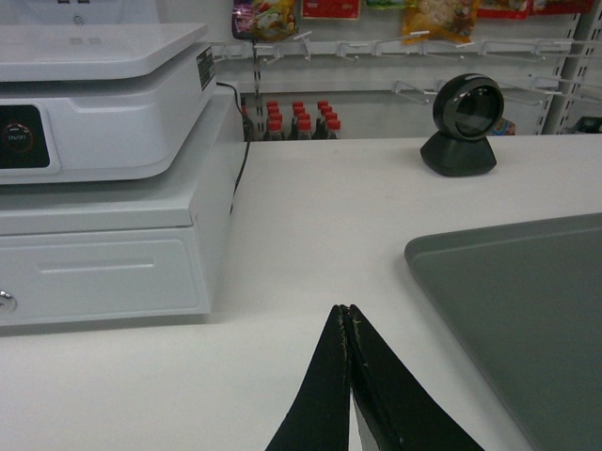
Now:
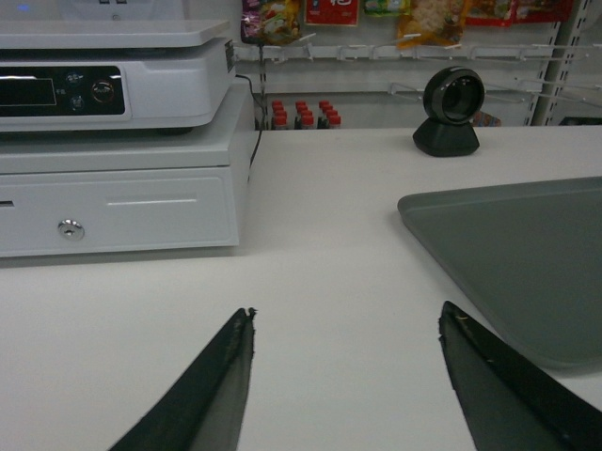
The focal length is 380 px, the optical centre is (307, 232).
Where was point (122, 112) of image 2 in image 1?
[47, 164]
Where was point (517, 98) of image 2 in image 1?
[532, 99]
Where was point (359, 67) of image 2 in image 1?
[361, 64]
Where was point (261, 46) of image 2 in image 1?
[254, 42]
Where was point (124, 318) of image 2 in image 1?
[57, 427]
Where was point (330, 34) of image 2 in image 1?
[330, 28]
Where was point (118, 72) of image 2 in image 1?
[38, 113]
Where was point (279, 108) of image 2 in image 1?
[274, 110]
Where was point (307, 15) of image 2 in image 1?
[304, 8]
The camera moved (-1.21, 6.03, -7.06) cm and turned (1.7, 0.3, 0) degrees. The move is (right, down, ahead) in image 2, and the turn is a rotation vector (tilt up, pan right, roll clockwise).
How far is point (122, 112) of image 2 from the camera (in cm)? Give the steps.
Same point in image 1: (47, 164)
Lens distortion: small
Corrected for the turn = (47, 164) rotated by (-1.7, -0.3, 0) degrees = (45, 175)
Parallax in x = 45 − 122 = -77 px
Pixels from centre = 45 − 307 = -262 px
Depth = (focal length × move right − pixels from centre × move ahead) / parallax = (380 × (-1.21) − (-262) × (-7.06)) / (-77) = (-459.8 − 1849.72) / (-77) = -2309.52 / (-77) = 30.0 cm
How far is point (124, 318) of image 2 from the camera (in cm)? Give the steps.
Same point in image 1: (57, 427)
Lens distortion: small
Corrected for the turn = (57, 427) rotated by (-1.7, -0.3, 0) degrees = (50, 442)
Parallax in y = 442 − 318 = 124 px
Pixels from centre = 442 − 232 = 210 px
Depth = (focal length × move down − pixels from centre × move ahead) / parallax = (380 × 6.03 − 210 × (-7.06)) / 124 = (2291.4 − (-1482.6)) / 124 = 3774 / 124 = 30.4 cm
